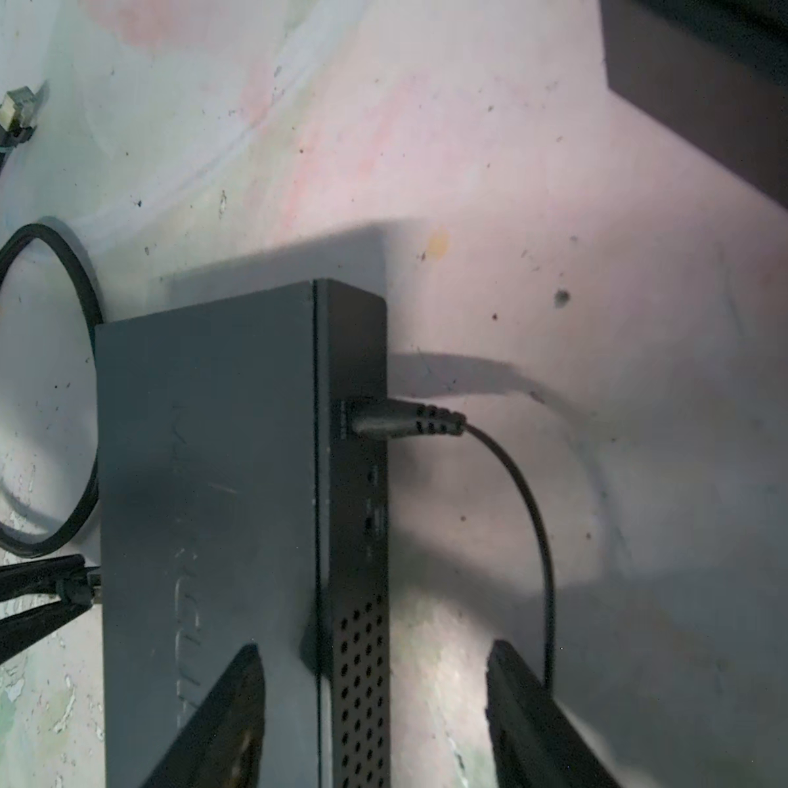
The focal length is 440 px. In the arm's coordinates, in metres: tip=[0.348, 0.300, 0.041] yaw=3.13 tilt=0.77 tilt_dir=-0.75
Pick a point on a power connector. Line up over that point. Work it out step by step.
Power connector: at (399, 419)
Where the gripper would land: (418, 624)
Gap right in the picture ≈ 0.005 m, after correcting for the viewing angle (in raw pixels, the point is left of the landing spot)
Gap up in the picture ≈ 0.049 m
Picture right, in the arm's axes = (cos(yaw), sin(yaw)) = (cos(3.13), sin(3.13)) = (-1.000, 0.012)
Picture up, in the arm's axes = (-sin(yaw), cos(yaw)) = (-0.012, -1.000)
Move = gap right × picture right + gap up × picture up = 0.005 × (-1.000, 0.012) + 0.049 × (-0.012, -1.000) = (-0.006, -0.049) m
New position = tip + move = (0.348, 0.300) + (-0.006, -0.049) = (0.342, 0.251) m
Length of the move = √((-0.006)² + (-0.049)²) = 0.049 m
Lined up already (within 0.02 m)? 0.049 ≥ 0.02, so no
